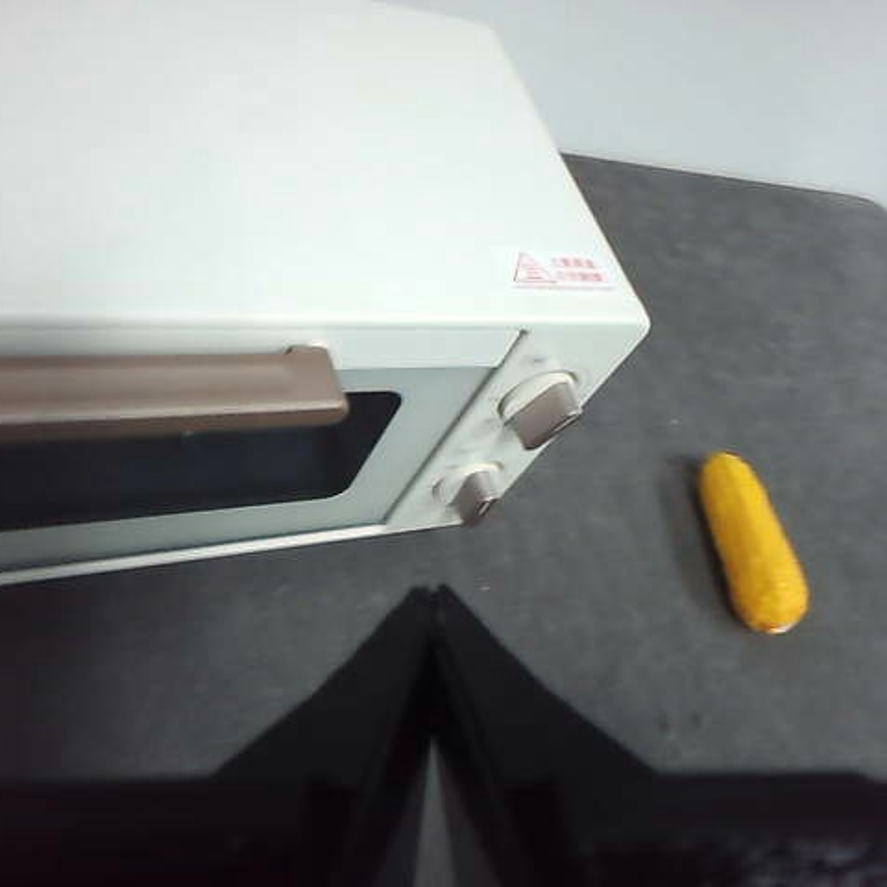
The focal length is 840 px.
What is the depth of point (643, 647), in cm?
51.3
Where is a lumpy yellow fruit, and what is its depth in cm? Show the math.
Pixel: (753, 544)
Edges: (721, 452), (781, 633)
Size in the image = sqrt((781 - 721)**2 + (633 - 452)**2) = 191 px
True size ~ 13.4 cm
Distance from the camera = focal length * true size / size in the image = 840 * 13.4 / 191 = 58.9 cm
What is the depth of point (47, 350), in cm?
25.1
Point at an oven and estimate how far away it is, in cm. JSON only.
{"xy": [193, 276], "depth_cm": 27.4}
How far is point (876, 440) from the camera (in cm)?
73.1
